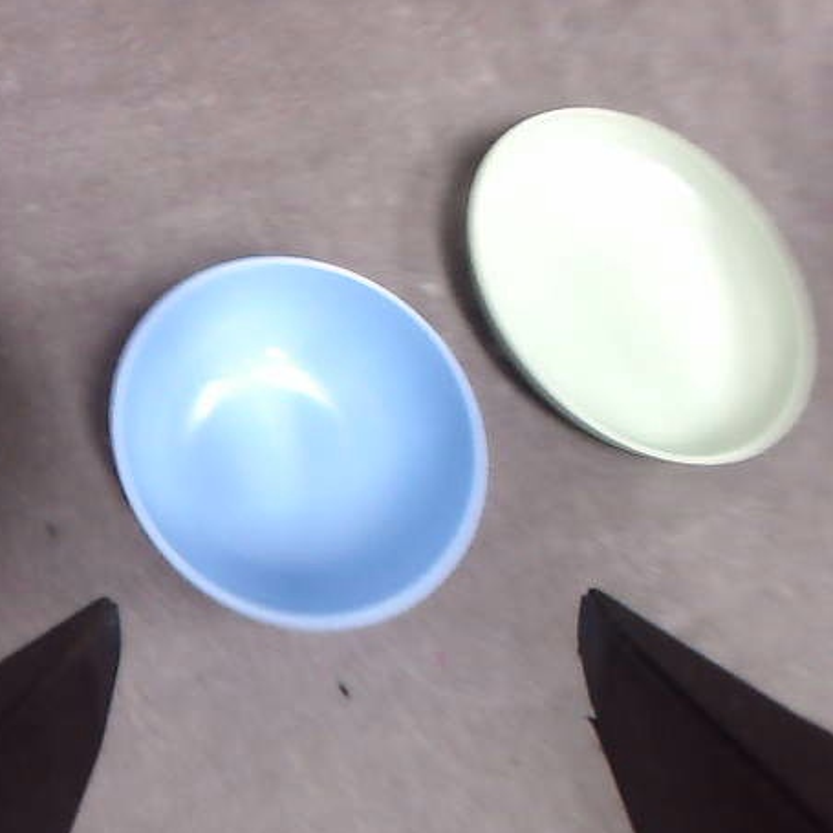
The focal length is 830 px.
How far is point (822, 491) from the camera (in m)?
0.445
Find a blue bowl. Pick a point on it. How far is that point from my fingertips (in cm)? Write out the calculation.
Where the fingertips would meet: pixel (358, 618), depth ≈ 12.3 cm
Blue bowl: pixel (299, 434), depth ≈ 34.3 cm
Forward = object depth − fingertip depth = 34.3 − 12.3 = 22.0 cm
Right of the fingertips ≈ -2.3 cm
Down from the fingertips ≈ -2.3 cm
Distance = √(forward² + right² + down²) = √(22.0² + (-2.3)² + (-2.3)²) = 22.2 cm
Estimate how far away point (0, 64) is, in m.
0.366
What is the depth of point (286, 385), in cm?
34.6
